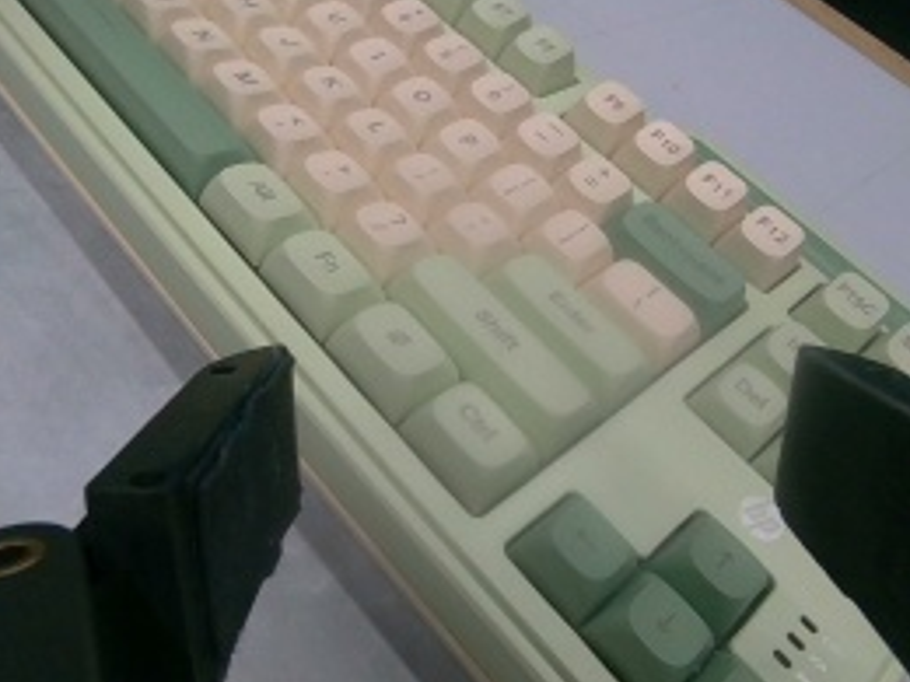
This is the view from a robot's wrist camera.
### To list the green space bar at <131, 71> after the ctrl key at <470, 445> when naming things across the image from one edge to the other, which edge, right or left, do you begin at?
a) left b) right
b)

### To make space for a caption beside the ctrl key at <470, 445>, away from the green space bar at <131, 71>, should the image be padded on the left or right edge?
a) left b) right
b)

